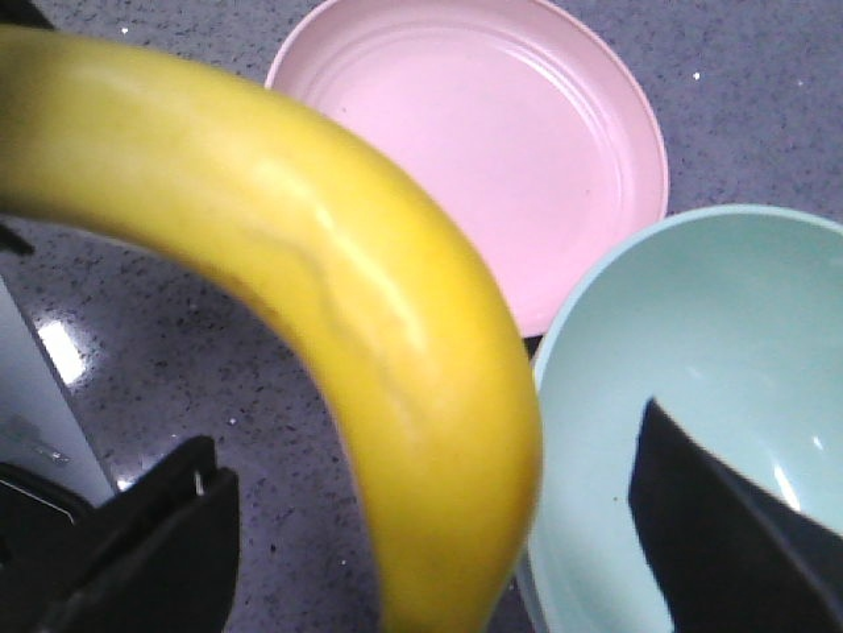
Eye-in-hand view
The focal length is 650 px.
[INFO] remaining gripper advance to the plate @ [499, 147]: 24 cm
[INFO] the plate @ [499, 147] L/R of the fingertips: right
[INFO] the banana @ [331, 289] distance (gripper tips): 4 cm
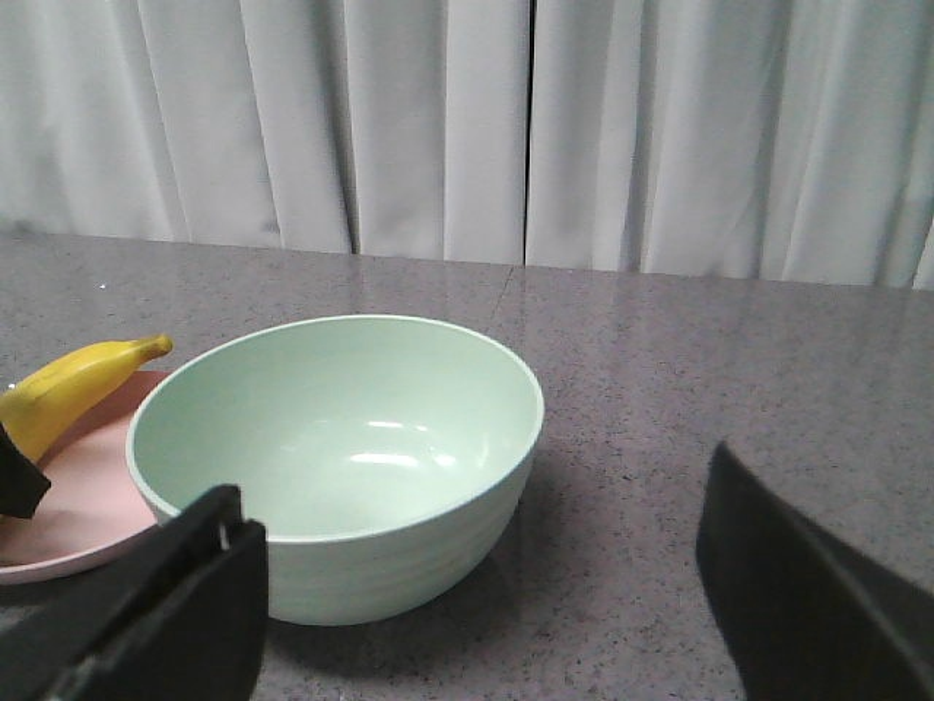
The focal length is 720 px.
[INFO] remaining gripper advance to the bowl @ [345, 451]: 29 cm
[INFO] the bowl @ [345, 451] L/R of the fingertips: left
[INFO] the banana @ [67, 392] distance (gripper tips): 45 cm
